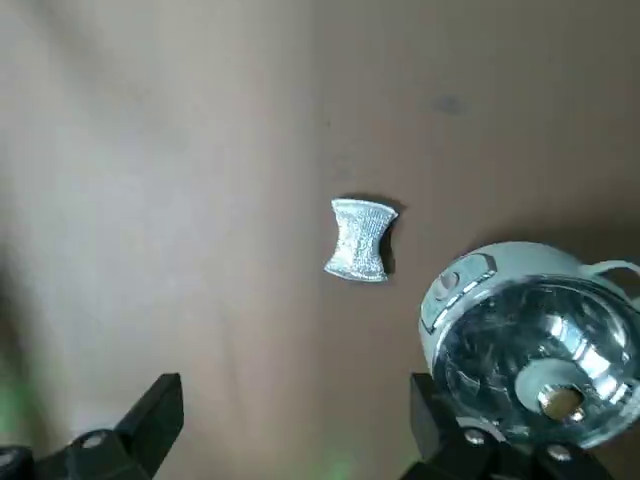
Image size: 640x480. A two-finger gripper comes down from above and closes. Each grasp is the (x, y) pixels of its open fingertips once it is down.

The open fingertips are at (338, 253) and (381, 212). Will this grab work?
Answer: No

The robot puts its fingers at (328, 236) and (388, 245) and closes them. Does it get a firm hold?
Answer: Yes

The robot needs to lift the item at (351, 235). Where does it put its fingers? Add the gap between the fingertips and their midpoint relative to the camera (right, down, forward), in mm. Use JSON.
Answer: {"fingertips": [[330, 236], [386, 244]], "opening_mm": 82, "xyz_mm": [54, -2, 563]}

